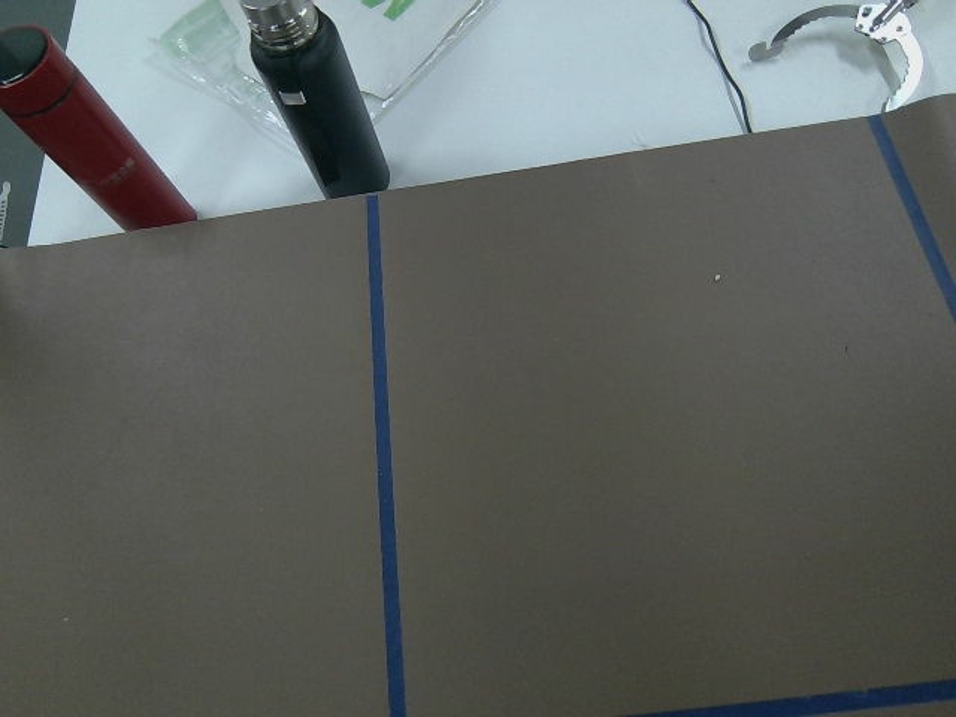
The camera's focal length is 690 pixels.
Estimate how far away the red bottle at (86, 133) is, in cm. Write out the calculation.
True size: about 6.1 cm
Endpoints: (54, 160), (113, 112)
Apparent size = sqrt((113 - 54)^2 + (160 - 112)^2) = 76 px
Depth = focal length * true size / apparent size = 690 * 6.1 / 76 = 55.4 cm
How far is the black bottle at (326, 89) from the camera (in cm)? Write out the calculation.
True size: about 6.7 cm
Endpoints: (278, 108), (355, 79)
Apparent size = sqrt((355 - 278)^2 + (108 - 79)^2) = 82 px
Depth = focal length * true size / apparent size = 690 * 6.7 / 82 = 56.4 cm
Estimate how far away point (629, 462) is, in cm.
45.3
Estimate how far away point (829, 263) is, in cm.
49.1
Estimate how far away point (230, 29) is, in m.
0.757
